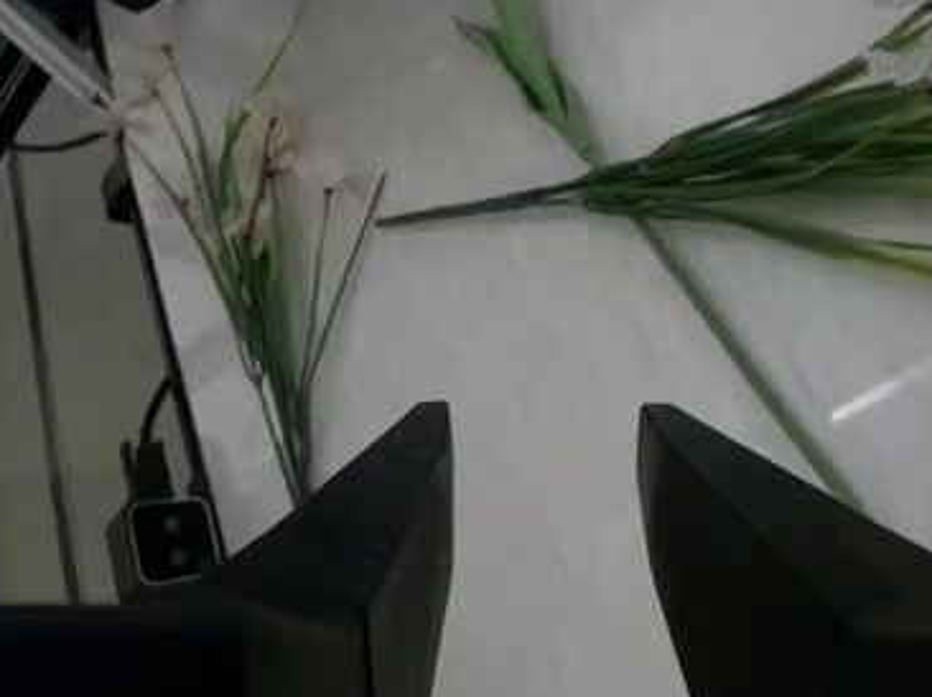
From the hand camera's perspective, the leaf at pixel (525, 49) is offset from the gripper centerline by 3 cm up.
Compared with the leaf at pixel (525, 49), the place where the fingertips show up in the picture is lower.
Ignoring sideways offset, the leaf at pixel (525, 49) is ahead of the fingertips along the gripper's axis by 24 cm.
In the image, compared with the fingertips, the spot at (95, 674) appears lower.
